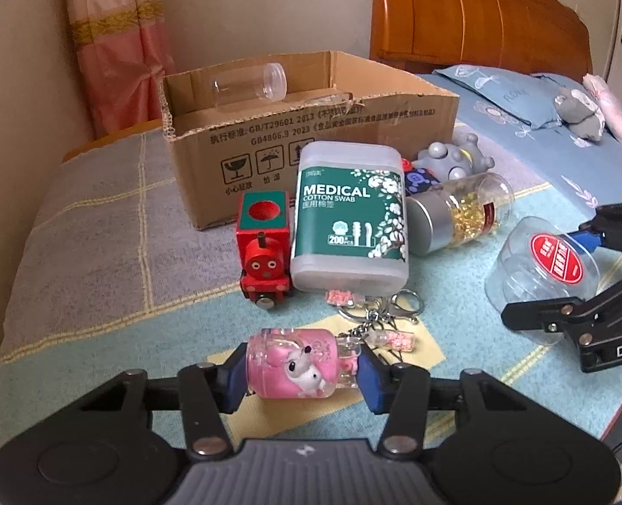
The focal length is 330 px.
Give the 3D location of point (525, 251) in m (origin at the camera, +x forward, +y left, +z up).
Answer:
(0.166, -0.131, 0.003)

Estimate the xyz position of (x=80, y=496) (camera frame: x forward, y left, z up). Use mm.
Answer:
(34, 42, -43)

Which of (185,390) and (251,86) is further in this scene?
(251,86)

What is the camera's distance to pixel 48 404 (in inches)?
4.90

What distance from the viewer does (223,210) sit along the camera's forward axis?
0.728 ft

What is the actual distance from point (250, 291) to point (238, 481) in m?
0.124

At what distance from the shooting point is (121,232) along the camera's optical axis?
0.226 metres

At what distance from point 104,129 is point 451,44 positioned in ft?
3.824

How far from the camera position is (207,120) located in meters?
0.351

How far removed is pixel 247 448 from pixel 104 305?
0.170 metres

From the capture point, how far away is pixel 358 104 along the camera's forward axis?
0.212m

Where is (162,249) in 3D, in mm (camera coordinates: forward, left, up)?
(213, 106, 3)

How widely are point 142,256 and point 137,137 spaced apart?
0.762 ft

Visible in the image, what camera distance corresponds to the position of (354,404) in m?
0.143

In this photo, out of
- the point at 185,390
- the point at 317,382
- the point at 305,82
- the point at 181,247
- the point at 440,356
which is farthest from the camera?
the point at 305,82

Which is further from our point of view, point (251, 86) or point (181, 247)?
point (251, 86)

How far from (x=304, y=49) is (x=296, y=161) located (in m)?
1.000

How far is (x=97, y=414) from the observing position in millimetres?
60

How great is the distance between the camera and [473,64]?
1014 millimetres

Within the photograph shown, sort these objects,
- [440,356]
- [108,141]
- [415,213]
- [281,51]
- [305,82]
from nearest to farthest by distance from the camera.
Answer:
[440,356] → [415,213] → [108,141] → [305,82] → [281,51]

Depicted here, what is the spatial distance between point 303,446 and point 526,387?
153 mm

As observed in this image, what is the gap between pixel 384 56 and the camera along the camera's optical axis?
91.2 cm

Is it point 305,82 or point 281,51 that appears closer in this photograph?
point 305,82
